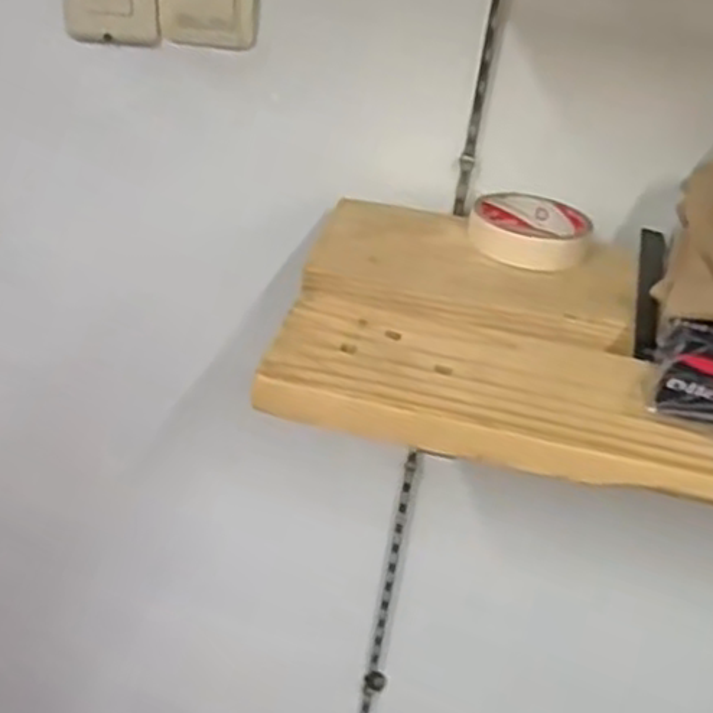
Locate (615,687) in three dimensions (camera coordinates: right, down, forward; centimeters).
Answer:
(28.4, 36.3, 107.7)

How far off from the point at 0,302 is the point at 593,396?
2.222 feet

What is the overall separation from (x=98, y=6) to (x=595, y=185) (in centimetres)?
41.9

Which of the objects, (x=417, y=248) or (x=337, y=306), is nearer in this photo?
(x=337, y=306)

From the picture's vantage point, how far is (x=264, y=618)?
1162 mm

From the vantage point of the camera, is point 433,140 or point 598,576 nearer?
point 433,140

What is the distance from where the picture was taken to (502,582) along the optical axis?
1.036 meters

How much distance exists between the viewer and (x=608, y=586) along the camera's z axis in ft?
3.348

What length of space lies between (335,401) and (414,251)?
0.691ft

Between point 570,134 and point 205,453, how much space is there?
21.43 inches

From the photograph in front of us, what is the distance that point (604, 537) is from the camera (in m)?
0.990

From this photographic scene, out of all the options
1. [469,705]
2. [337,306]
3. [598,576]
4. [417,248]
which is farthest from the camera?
[469,705]

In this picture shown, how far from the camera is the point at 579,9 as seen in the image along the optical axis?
65.6 centimetres

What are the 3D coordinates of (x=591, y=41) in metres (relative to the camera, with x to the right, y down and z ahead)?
(0.173, -0.236, 0.669)

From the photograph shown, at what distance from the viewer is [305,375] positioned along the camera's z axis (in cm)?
48.4

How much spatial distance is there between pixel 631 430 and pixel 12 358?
2.325ft

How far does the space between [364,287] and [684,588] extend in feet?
1.941

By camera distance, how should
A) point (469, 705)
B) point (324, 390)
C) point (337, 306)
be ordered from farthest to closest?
point (469, 705), point (337, 306), point (324, 390)

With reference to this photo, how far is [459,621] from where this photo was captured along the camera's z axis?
107.1cm

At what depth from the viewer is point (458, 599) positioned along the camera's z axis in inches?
41.38

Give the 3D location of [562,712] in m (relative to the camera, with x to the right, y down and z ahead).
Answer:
(0.233, 0.406, 1.118)

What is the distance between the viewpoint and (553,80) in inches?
26.95

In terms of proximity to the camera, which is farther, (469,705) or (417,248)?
(469,705)
